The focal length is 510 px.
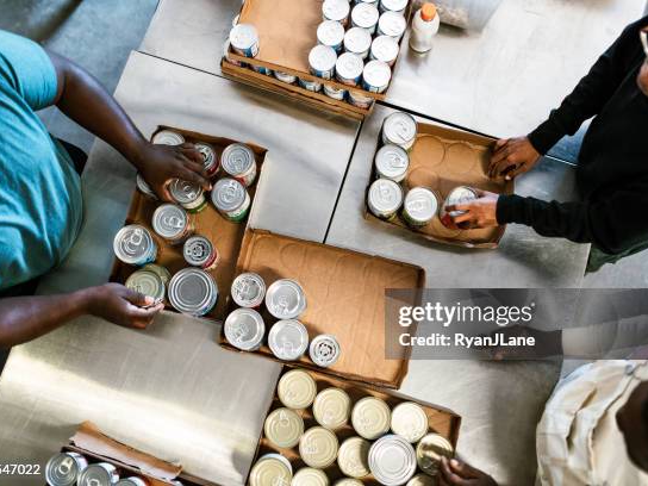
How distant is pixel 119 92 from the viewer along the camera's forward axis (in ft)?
5.05

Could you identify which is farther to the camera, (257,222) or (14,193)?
(257,222)

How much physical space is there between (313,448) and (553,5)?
1.59 m

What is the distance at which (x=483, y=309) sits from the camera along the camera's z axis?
149 cm

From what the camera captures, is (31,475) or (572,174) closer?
(31,475)

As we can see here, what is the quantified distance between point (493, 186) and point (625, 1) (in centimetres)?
82

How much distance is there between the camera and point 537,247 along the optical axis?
5.03 ft

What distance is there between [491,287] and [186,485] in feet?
3.30

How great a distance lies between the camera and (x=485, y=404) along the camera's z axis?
4.70ft

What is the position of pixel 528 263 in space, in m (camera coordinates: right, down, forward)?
(0.61, 0.06, 1.52)

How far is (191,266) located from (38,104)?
21.4 inches

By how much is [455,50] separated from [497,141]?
1.19 feet

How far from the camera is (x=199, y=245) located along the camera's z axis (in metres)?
1.36

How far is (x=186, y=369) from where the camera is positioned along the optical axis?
54.8 inches

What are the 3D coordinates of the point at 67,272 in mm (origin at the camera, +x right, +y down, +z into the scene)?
(-719, 82, 1419)

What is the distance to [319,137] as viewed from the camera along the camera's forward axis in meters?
1.55

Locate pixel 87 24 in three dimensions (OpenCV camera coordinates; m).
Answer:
(-1.16, -1.08, 2.50)

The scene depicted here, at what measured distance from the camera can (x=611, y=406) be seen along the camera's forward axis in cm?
118

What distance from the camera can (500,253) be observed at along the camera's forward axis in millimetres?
1523

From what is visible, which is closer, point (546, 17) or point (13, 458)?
point (13, 458)

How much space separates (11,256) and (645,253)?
2.47 meters
